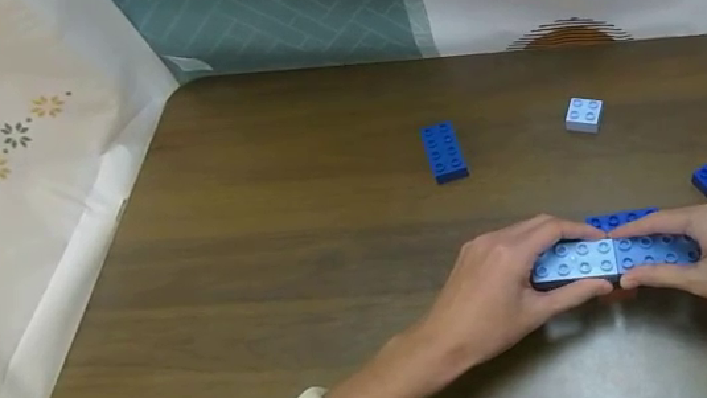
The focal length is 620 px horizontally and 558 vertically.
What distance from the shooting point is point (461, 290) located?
442mm

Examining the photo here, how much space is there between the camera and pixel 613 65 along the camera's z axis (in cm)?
61.5

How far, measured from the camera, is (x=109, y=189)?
735 mm

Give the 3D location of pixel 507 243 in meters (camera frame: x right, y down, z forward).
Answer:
(0.104, 0.035, 0.428)

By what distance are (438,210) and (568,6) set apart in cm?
26.2

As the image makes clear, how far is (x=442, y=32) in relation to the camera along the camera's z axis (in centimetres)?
64.8

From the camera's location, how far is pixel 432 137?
617mm

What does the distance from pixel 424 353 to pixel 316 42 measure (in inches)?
15.91

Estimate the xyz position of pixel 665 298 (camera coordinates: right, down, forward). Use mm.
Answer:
(252, 95, 478)

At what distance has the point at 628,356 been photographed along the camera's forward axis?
1.547ft

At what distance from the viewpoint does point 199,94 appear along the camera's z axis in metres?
0.798

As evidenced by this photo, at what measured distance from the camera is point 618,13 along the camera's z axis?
1.916ft

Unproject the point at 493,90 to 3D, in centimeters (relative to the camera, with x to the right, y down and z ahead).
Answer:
(14.5, -12.9, 65.5)

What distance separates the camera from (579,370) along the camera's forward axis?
48.2cm
